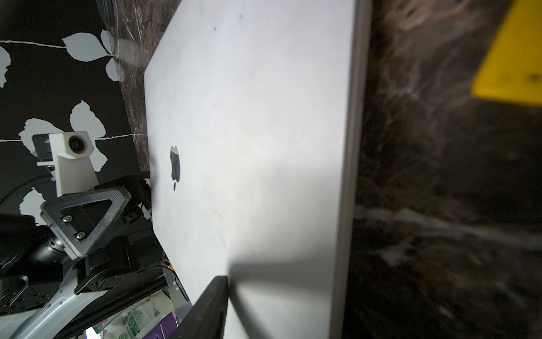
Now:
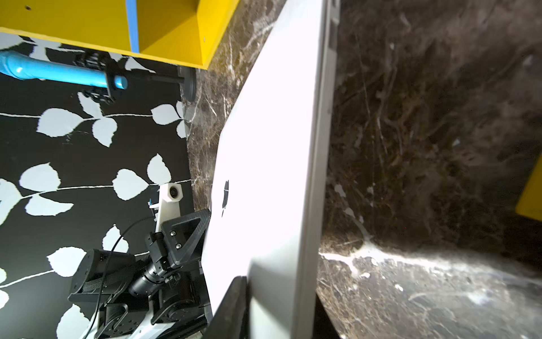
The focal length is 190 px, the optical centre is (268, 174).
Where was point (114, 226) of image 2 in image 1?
[33, 189]
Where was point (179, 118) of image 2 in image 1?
[108, 54]
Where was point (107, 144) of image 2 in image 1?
[3, 84]
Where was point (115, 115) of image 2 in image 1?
[5, 41]
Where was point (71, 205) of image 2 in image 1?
out of view
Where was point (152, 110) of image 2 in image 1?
[65, 40]
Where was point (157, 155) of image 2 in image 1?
[82, 102]
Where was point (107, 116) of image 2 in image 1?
out of view
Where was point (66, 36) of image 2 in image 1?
out of view
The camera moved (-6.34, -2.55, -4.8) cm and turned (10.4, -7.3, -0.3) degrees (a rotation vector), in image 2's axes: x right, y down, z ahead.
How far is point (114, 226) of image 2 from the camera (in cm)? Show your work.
Same point in image 1: (33, 189)
Lens distortion: small
Corrected for the turn = (33, 189) rotated by (-10.4, 7.3, 0.3) degrees = (81, 219)
Shift in x = 81 - 114 = -33 px
Pixels from centre = 81 - 268 = -187 px
Depth = (focal length * move right - pixels from centre * move ahead) / shift = (190 * (-6.34) - (-187) * (-4.8)) / (-33) = (-1204.6 - 897.6) / (-33) = -2102.2 / (-33) = 63.7 cm
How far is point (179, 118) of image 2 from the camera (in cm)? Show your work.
Same point in image 1: (108, 54)
Lens distortion: small, but non-square pixels can throw off triangulation
Depth by eye ≈ 74.8 cm
